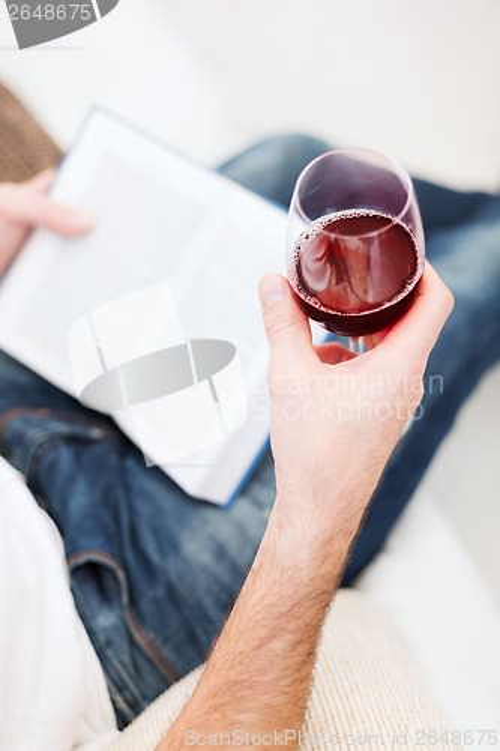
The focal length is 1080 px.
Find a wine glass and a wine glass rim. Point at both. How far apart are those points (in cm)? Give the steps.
Wine glass: at (355, 242), depth ≈ 58.7 cm
Wine glass rim: at (356, 150), depth ≈ 62.5 cm
Offset in the image plane ≈ 5.8 cm
Depth offset = 62.5 - 58.7 = 3.8 cm
Straight-line distance = sqrt(offset in the image plane^2 + depth offset^2) = sqrt(5.8^2 + 3.8^2) = 6.9 cm
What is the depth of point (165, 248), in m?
0.80
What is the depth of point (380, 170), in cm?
62.6
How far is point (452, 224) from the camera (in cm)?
88.7
